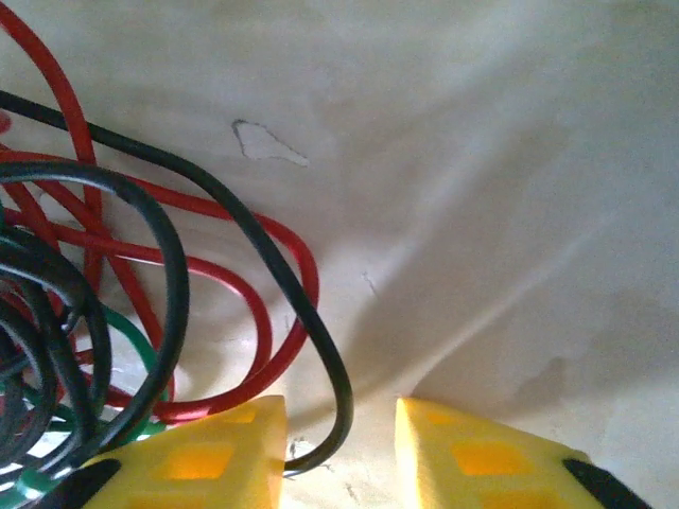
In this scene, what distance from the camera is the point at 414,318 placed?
0.283 feet

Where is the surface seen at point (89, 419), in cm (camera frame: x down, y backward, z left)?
(2.9, -7.5, 4.6)

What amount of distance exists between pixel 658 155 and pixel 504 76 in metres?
0.030

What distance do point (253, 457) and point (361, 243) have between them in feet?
0.142

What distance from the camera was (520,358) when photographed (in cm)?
8.4

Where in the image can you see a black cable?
[319, 330]

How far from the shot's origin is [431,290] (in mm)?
84

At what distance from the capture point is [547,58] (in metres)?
0.071

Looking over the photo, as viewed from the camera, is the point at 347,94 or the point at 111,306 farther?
the point at 111,306

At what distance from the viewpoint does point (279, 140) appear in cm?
8.2

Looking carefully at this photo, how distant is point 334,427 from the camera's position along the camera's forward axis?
88mm

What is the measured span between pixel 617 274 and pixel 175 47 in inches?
3.75

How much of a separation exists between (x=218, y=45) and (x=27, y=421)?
0.087 metres

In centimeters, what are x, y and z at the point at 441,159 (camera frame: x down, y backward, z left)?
(-1.9, -7.8, -1.9)

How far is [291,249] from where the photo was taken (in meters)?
0.085

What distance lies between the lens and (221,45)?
0.261 ft
